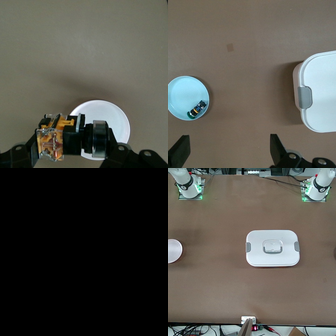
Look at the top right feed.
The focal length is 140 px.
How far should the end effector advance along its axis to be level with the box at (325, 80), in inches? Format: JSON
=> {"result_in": 8.6}
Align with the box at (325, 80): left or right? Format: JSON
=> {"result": "right"}
